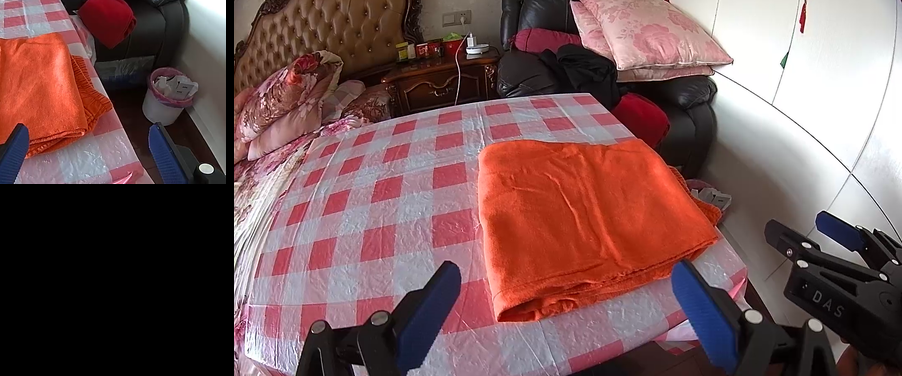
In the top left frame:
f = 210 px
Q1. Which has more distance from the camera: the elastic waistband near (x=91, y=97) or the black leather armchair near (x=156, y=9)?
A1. the black leather armchair

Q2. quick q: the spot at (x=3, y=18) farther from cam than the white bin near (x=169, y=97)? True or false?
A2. false

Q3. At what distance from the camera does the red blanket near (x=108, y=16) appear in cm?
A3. around 72.5 cm

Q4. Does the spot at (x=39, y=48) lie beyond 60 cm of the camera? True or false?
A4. false

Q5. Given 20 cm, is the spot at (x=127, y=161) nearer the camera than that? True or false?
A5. false

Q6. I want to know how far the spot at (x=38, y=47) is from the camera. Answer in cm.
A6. around 34.2 cm

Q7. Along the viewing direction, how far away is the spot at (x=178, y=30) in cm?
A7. around 96.7 cm

